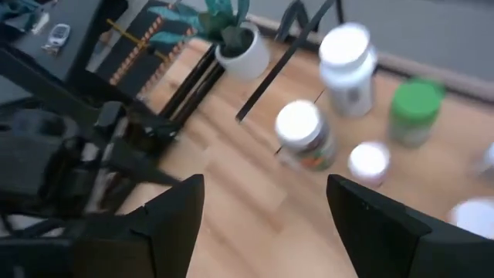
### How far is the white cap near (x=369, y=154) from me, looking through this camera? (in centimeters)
27.7 cm

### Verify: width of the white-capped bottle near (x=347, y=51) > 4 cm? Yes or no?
Yes

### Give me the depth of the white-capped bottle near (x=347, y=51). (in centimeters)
27.9 cm

